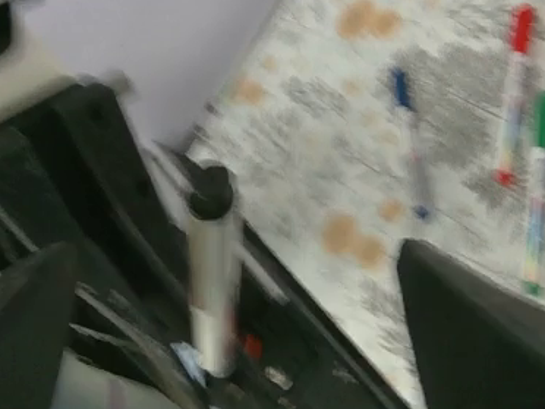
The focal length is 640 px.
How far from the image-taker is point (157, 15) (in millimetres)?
741

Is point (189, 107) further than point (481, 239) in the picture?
Yes

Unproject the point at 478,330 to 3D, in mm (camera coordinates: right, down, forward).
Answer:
(33, 20, 104)

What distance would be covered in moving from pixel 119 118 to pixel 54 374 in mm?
118

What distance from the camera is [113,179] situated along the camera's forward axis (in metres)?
0.226

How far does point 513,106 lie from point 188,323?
13.25 inches

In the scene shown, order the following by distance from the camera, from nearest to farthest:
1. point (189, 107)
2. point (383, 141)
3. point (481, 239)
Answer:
point (481, 239)
point (383, 141)
point (189, 107)

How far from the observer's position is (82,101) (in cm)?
22.3

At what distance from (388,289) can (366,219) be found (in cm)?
6.6

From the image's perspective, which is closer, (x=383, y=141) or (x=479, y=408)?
(x=479, y=408)

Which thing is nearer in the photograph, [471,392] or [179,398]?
[471,392]

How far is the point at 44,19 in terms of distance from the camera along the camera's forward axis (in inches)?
26.65

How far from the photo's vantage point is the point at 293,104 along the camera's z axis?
0.647 m

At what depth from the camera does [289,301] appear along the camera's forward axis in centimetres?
56.8

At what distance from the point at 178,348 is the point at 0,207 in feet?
0.261

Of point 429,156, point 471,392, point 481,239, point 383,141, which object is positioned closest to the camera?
point 471,392

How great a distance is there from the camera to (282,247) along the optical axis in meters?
0.596

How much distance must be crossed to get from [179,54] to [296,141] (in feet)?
0.790

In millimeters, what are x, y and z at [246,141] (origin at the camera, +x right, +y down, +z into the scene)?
(-29, -68, 684)

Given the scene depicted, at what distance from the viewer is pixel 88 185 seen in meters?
0.238

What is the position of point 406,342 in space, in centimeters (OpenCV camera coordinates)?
(9.7, 10.0, 47.4)

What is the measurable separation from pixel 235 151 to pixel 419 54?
0.764 feet

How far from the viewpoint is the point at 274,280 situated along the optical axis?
0.591m
